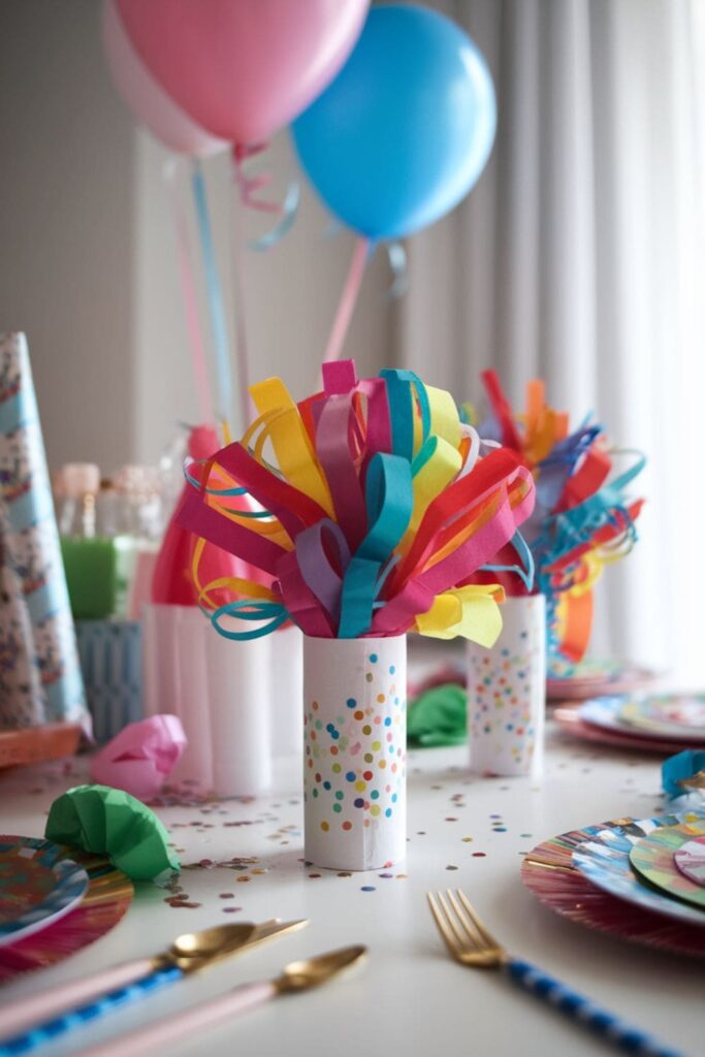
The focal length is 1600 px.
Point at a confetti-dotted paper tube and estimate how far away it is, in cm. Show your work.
Location: (354, 751)
Opposite edges: (354, 640), (354, 868)
Span in pixels = 868 - 640 = 228 px
Real span ≈ 10.1 cm
Depth = focal length * real span / span in pixels = 1600 * 10.1 / 228 = 70.9 cm
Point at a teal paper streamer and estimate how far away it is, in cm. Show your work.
Location: (377, 541)
Opposite edges: (349, 636), (397, 456)
Span in pixels = sqrt((397 - 349)^2 + (636 - 456)^2) = 186 px
Real span ≈ 8.1 cm
Depth = focal length * real span / span in pixels = 1600 * 8.1 / 186 = 69.7 cm
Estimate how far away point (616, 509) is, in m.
0.966
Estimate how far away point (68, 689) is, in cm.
93.8
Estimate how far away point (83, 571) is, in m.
1.043
